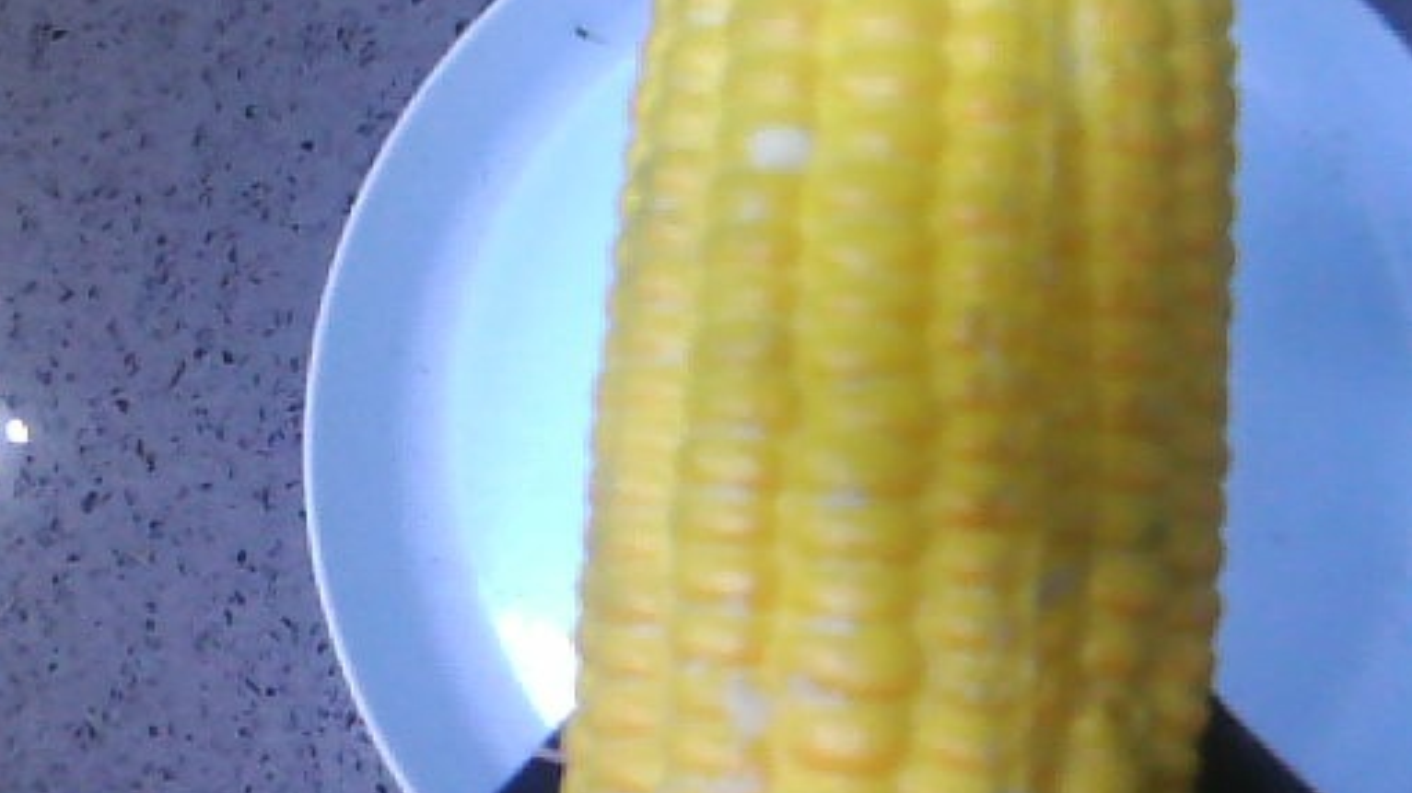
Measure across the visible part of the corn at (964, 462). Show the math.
Actual size ~ 4.2 cm
Edges: (594, 442), (1221, 476)
Size in pixels = sqrt((1221 - 594)**2 + (476 - 442)**2) = 628 px
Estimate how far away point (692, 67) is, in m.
0.09
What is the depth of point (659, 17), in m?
0.10
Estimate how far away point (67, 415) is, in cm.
25.0
